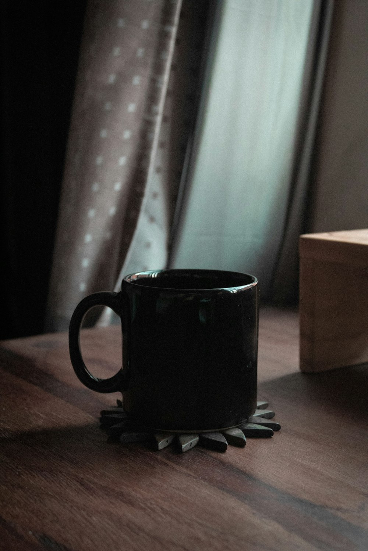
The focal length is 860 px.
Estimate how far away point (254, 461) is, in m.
0.503
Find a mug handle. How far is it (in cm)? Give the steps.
Position in the image: (75, 344)
Endpoints: (90, 295), (96, 391)
Size in pixels = sqrt((96 - 90)**2 + (391 - 295)**2) = 96 px
True size ~ 6.0 cm
Depth = focal length * true size / size in pixels = 860 * 6.0 / 96 = 53.8 cm
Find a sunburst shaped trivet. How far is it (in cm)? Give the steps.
Position in the image: (191, 439)
Endpoints: (101, 425), (278, 429)
Size in pixels = sqrt((278 - 101)**2 + (429 - 425)**2) = 177 px
True size ~ 10.9 cm
Depth = focal length * true size / size in pixels = 860 * 10.9 / 177 = 53.0 cm
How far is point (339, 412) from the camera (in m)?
0.579
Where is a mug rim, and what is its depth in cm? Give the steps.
Position in the image: (178, 271)
Endpoints: (123, 277), (257, 281)
Size in pixels = sqrt((257 - 123)**2 + (281 - 277)**2) = 134 px
True size ~ 8.6 cm
Depth = focal length * true size / size in pixels = 860 * 8.6 / 134 = 55.2 cm
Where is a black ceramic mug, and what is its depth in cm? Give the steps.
Position in the image: (181, 349)
Endpoints: (75, 309), (256, 377)
Size in pixels = sqrt((256 - 75)**2 + (377 - 309)**2) = 193 px
True size ~ 11.5 cm
Depth = focal length * true size / size in pixels = 860 * 11.5 / 193 = 51.2 cm
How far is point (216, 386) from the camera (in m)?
0.510
